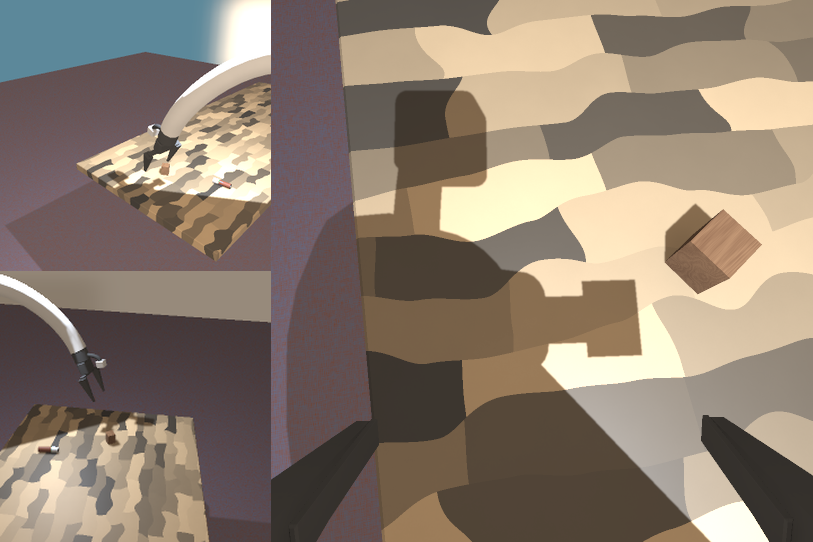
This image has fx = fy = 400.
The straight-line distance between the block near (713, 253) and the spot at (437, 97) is 7.8 in.
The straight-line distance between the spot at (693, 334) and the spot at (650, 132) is 5.3 in.
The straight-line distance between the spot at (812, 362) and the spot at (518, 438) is 6.8 in.
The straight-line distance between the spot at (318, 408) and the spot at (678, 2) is 38.9 in.
